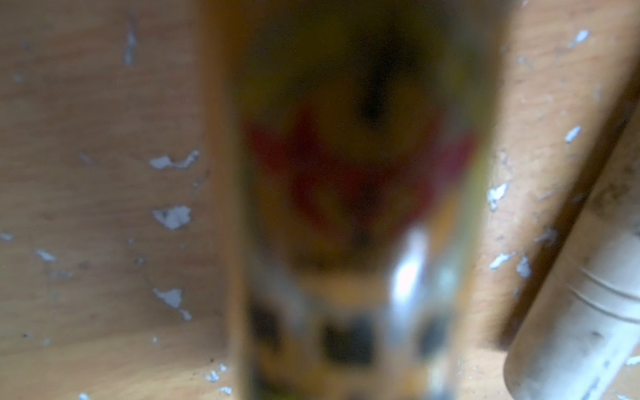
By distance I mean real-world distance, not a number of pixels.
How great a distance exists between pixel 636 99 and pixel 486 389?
11.1 cm

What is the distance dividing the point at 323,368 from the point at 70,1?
91 millimetres

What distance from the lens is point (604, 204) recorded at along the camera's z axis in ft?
0.224

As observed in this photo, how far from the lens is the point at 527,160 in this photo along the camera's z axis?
0.072 m

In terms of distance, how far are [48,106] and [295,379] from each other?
8.1 cm

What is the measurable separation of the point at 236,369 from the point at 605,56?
0.134 m

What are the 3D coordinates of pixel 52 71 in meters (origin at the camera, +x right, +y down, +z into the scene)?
(-0.053, -0.024, 0.058)

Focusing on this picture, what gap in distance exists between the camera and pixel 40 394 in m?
0.096

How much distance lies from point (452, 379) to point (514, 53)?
0.360ft

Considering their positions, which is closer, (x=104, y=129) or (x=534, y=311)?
(x=104, y=129)

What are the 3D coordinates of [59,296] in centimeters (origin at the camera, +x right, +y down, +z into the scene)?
(-7.1, 2.5, 8.1)

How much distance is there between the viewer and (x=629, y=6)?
0.187ft

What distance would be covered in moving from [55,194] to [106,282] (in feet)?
0.084

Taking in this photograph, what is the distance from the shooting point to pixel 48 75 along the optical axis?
58 millimetres

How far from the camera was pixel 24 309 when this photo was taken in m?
0.082

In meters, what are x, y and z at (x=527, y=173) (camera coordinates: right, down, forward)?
(0.057, -0.007, 0.073)

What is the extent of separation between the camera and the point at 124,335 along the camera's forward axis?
0.088m

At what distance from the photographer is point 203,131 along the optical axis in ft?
0.210

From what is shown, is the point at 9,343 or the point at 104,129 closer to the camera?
the point at 104,129

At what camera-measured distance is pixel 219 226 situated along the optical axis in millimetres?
75
